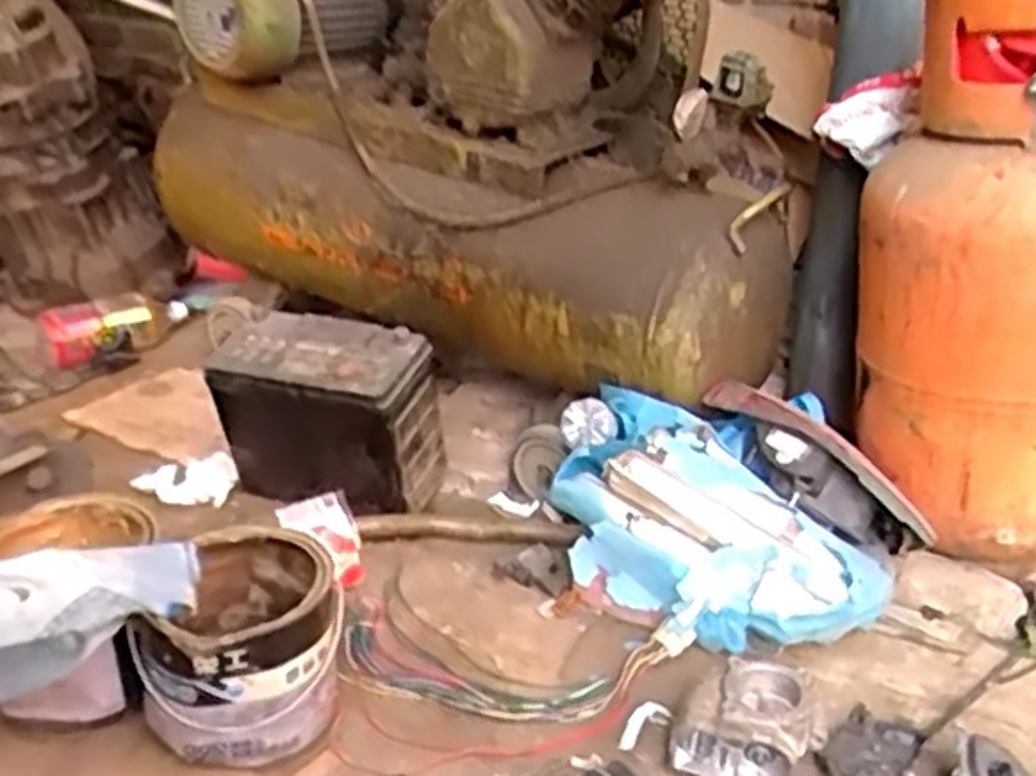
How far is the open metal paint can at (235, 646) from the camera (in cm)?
90.1
